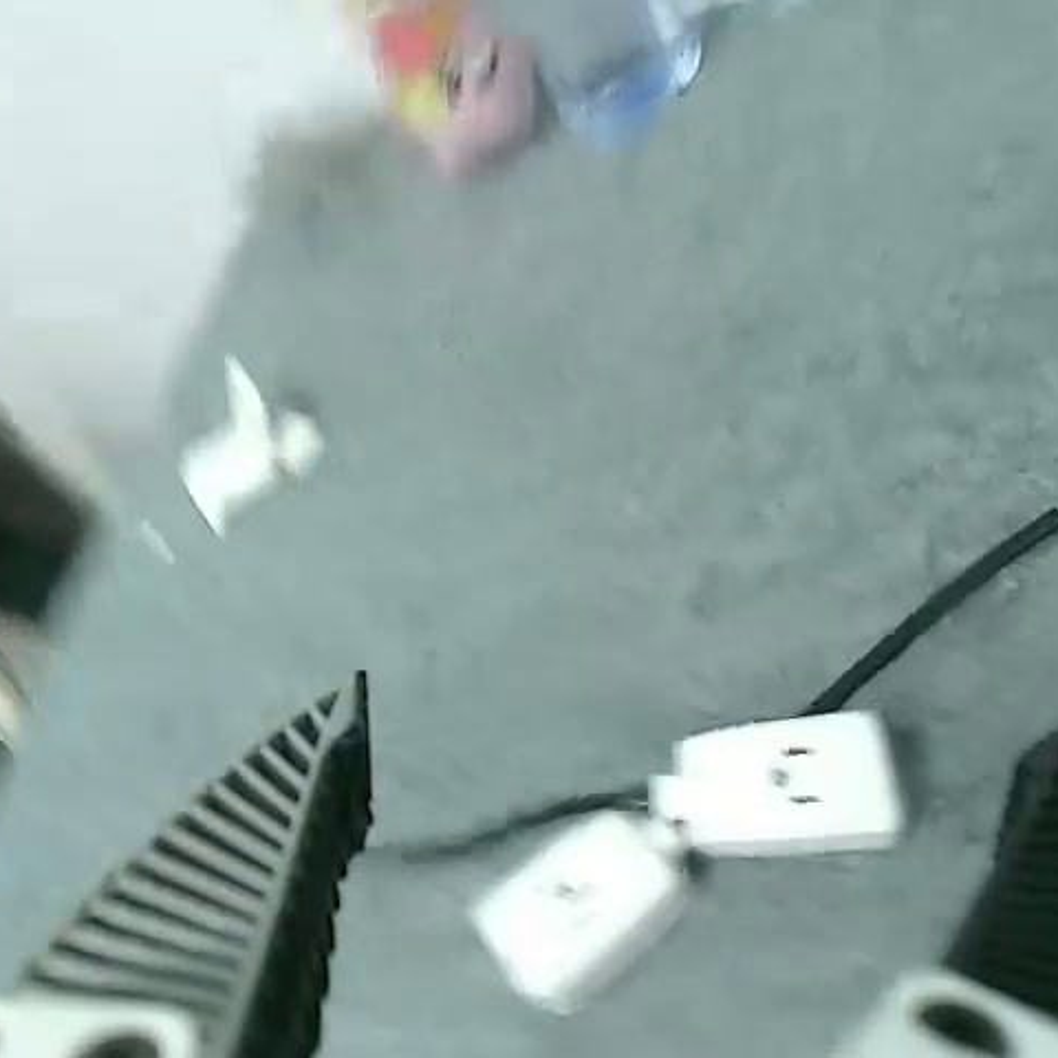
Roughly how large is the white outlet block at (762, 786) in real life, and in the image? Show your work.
Real span ~ 5.9 cm
Edge pixels: (652, 794), (896, 778)
Span in pixels = sqrt((896 - 652)**2 + (794 - 778)**2) = 245 px
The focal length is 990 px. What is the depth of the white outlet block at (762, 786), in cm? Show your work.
Depth = focal length * real span / span in pixels = 990 * 5.9 / 245 = 23.8 cm
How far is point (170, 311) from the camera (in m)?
0.737
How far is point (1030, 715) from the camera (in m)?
0.233
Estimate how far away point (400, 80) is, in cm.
44.9
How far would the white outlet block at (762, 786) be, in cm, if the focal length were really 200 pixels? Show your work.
Depth = focal length * real span / span in pixels = 200 * 5.9 / 245 = 4.8 cm
